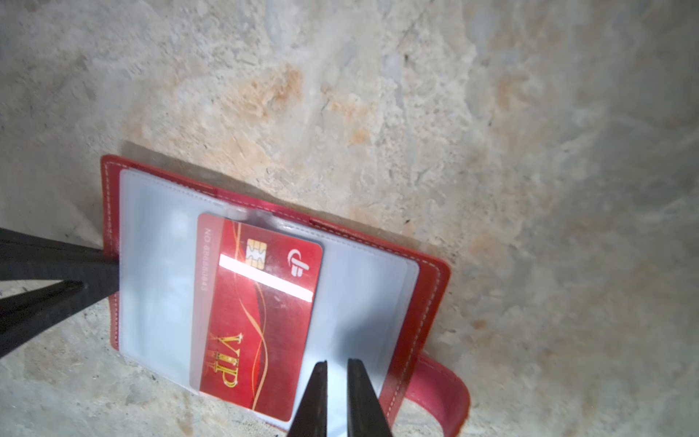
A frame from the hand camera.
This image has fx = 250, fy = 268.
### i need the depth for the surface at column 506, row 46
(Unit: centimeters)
8 centimeters

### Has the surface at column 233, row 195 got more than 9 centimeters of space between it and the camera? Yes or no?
yes

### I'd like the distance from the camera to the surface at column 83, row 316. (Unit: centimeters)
15 centimeters

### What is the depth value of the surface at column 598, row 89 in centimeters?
8 centimeters

